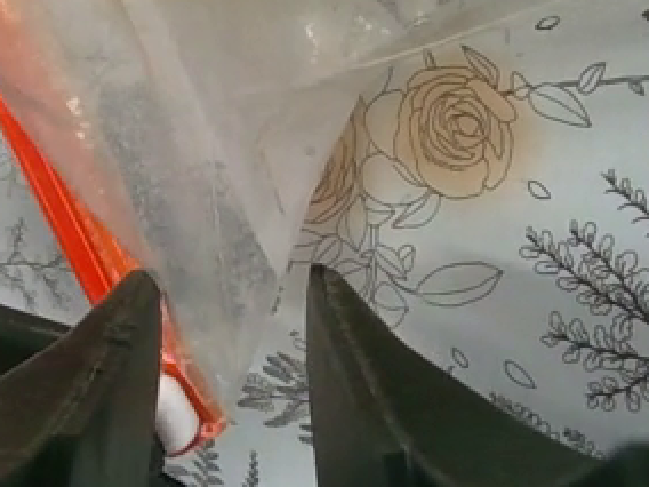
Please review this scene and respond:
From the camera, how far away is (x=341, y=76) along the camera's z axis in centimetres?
18.8

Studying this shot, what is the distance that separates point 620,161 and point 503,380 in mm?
51

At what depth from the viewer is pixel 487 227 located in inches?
6.87

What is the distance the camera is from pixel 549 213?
0.541 ft

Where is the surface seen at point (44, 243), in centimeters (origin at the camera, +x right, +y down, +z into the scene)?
(-9.2, 0.0, 29.0)

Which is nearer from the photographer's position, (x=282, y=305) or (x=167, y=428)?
(x=167, y=428)

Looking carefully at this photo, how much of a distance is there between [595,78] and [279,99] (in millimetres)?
65

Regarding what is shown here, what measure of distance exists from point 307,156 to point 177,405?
0.195 ft

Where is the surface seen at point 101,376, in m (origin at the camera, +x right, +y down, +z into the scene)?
(-0.024, 0.014, 0.098)

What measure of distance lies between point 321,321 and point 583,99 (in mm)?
63

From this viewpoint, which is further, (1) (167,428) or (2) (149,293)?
(1) (167,428)

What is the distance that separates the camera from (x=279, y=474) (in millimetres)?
234

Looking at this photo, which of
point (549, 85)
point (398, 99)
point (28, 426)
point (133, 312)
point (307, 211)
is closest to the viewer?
point (28, 426)

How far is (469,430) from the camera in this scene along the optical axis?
0.09 m

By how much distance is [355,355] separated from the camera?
10.7 cm

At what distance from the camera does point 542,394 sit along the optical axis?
0.18m

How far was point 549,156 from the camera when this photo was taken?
0.16 meters

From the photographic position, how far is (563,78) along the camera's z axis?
157 mm

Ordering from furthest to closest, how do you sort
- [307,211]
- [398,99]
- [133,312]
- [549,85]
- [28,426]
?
[307,211], [398,99], [549,85], [133,312], [28,426]

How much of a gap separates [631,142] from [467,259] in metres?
0.04

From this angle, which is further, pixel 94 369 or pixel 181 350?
pixel 181 350

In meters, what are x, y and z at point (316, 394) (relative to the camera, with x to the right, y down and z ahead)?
(-0.001, 0.022, 0.136)
